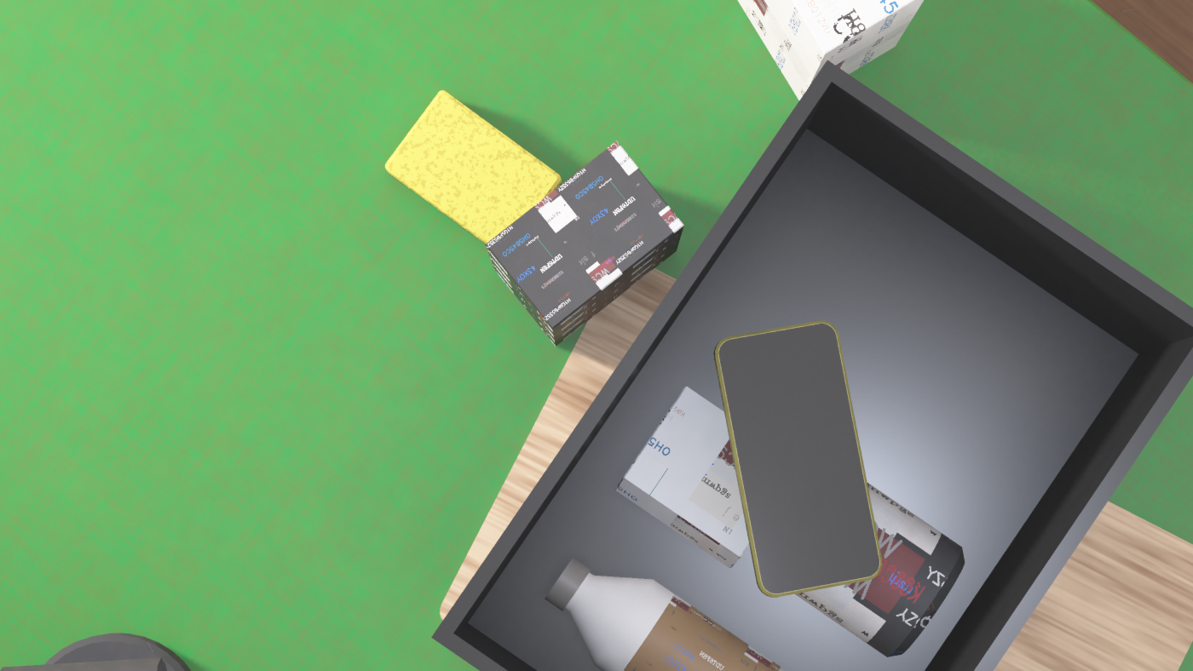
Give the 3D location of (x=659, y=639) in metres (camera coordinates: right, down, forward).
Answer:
(0.037, 0.178, 2.012)

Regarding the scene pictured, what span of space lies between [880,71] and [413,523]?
15.54 inches

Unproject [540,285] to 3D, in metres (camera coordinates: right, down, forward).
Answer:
(-0.031, -0.028, 1.912)

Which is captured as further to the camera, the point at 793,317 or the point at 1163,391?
the point at 793,317

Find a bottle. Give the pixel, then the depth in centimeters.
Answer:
(647, 627), 201.3 centimeters

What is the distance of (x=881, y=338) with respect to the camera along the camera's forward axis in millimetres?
2084

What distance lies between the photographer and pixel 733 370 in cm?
199.1

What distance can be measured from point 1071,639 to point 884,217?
278mm

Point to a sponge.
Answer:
(469,169)

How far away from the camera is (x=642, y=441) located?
6.826 ft

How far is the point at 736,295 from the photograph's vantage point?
6.843ft

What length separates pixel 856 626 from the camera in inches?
79.40

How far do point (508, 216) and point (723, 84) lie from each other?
157 mm

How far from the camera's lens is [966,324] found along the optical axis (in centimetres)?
208.5

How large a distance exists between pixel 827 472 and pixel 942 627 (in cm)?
14.8

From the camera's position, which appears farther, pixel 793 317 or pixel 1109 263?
pixel 793 317

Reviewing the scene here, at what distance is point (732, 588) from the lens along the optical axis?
2076 millimetres

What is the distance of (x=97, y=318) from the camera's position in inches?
82.18
